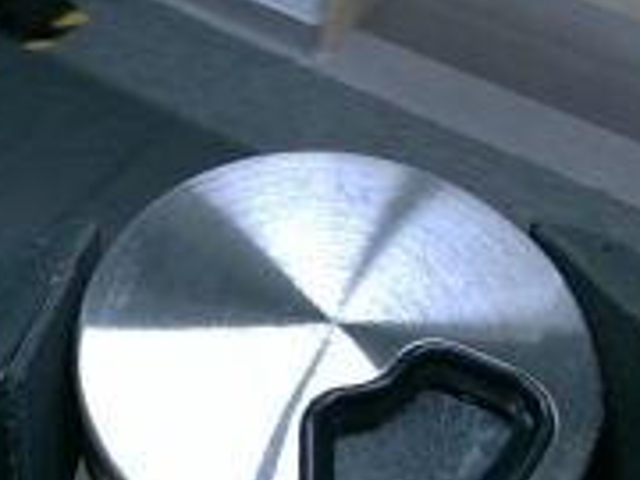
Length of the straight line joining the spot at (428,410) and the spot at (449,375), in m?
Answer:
~0.005 meters.
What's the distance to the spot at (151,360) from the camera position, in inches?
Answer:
~3.2 inches.
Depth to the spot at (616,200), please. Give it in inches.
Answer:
~64.6 inches.
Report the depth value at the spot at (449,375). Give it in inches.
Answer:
~3.3 inches.
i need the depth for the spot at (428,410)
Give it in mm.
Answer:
~83 millimeters.
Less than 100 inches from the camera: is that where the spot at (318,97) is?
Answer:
Yes.
